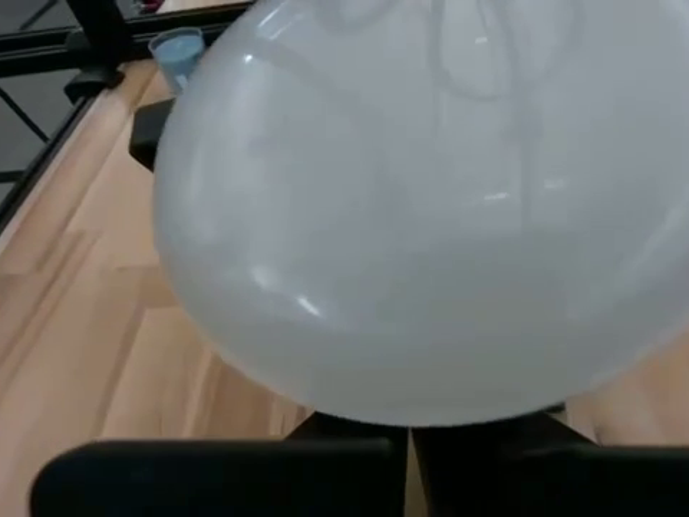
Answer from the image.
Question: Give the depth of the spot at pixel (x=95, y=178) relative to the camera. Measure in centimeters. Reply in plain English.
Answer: Measured from the camera, the spot at pixel (x=95, y=178) is 38.0 cm away.

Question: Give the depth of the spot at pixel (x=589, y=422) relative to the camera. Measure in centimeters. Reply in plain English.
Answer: Measured from the camera, the spot at pixel (x=589, y=422) is 20.1 cm away.

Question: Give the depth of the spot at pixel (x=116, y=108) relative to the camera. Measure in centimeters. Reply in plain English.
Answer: Measured from the camera, the spot at pixel (x=116, y=108) is 45.4 cm away.

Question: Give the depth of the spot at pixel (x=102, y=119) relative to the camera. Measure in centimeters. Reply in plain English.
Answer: Measured from the camera, the spot at pixel (x=102, y=119) is 44.3 cm away.

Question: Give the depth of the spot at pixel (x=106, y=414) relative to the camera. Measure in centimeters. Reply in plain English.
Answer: Measured from the camera, the spot at pixel (x=106, y=414) is 23.9 cm away.

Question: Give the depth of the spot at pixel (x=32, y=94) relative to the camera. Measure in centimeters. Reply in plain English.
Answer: Measured from the camera, the spot at pixel (x=32, y=94) is 50.8 cm away.

